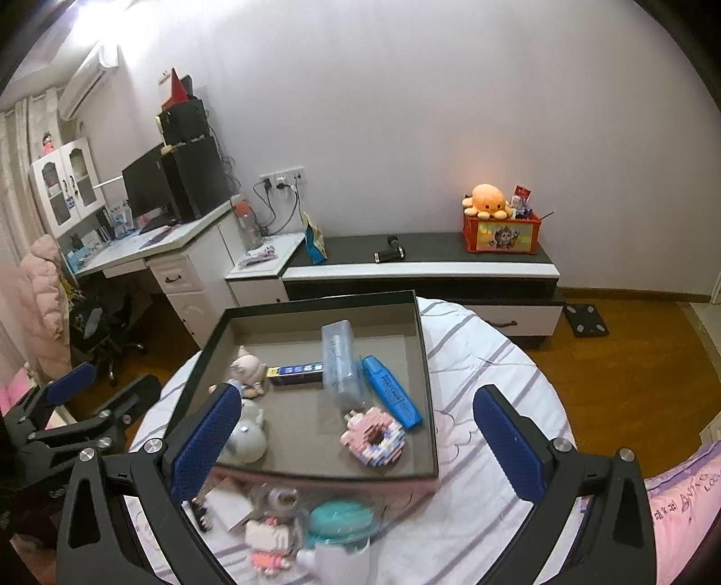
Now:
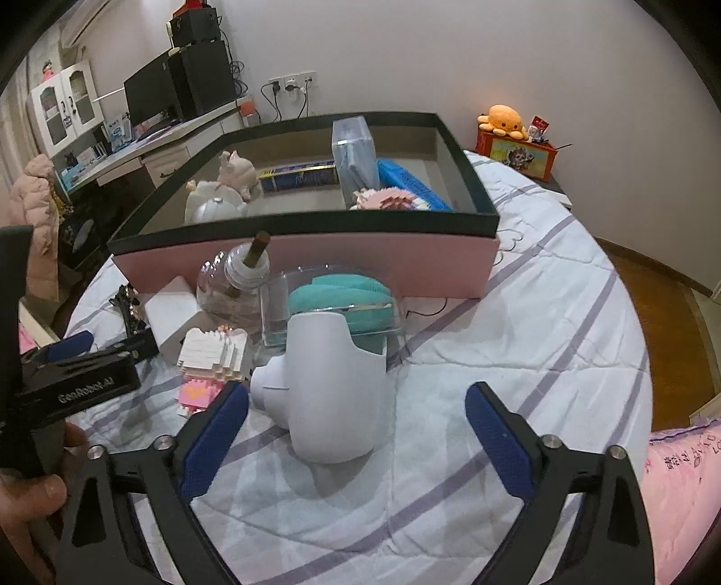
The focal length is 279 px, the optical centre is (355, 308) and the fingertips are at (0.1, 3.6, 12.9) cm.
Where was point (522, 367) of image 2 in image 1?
[457, 538]
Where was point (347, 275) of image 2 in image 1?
[344, 503]
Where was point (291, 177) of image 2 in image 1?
[294, 377]
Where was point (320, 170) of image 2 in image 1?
[317, 373]
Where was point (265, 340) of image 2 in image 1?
[300, 535]
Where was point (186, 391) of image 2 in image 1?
[256, 558]
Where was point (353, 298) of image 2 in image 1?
[348, 526]
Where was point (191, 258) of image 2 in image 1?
[237, 475]
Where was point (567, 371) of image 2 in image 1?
[492, 533]
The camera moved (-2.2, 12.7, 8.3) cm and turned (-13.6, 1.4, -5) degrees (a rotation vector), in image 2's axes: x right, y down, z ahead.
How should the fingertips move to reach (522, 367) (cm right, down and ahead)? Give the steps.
Match in image 1: (457, 538)
Lens distortion: too large to triangulate
Depth by eye ≈ 12.7 cm
Right of the camera ≈ 8.9 cm
Down from the camera ≈ 3.2 cm
Offset = (right, down, depth) - fingertips = (8.9, 3.2, 12.7) - (0.1, 3.6, 12.9) = (8.8, -0.4, -0.2) cm
Between the fingers? no
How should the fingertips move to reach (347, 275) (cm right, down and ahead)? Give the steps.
Match in image 1: (344, 503)
Lens distortion: too large to triangulate
Depth by eye ≈ 13.3 cm
Right of the camera = (x - centre x) × depth / focal length = (347 - 355) × 13.3 / 279 = -0.4 cm
Down from the camera = (y - centre y) × depth / focal length = (275 - 308) × 13.3 / 279 = -1.6 cm
Offset = (right, down, depth) - fingertips = (-0.4, -1.6, 13.3) - (0.1, 3.6, 12.9) = (-0.5, -5.2, 0.4) cm
Between the fingers? no
